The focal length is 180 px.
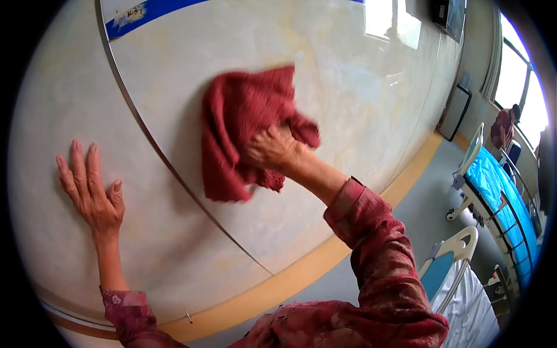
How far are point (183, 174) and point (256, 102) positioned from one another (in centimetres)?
15.2

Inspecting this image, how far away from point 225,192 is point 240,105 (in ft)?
0.387

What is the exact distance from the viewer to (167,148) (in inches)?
7.89

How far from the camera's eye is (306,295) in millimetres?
1010

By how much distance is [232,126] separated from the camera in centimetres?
21.0

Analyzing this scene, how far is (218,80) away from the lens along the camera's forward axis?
0.174m

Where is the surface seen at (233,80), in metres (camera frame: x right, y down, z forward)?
(-0.052, -0.101, 0.177)

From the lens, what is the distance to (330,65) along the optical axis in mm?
254

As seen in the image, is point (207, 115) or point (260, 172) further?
point (260, 172)

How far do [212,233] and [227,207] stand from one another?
8.8cm

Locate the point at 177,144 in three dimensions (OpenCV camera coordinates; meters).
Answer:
(-0.135, -0.035, 0.208)

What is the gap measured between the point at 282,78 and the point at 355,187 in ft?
0.631

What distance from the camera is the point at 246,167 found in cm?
30.2

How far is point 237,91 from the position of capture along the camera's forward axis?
18.6 centimetres

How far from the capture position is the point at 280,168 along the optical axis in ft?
0.871

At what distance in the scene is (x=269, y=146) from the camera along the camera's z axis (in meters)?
0.250

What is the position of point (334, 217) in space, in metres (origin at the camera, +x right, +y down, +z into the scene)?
(0.092, 0.079, 0.283)

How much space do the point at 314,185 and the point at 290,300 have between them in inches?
44.60

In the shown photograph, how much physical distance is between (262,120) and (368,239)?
0.230 metres
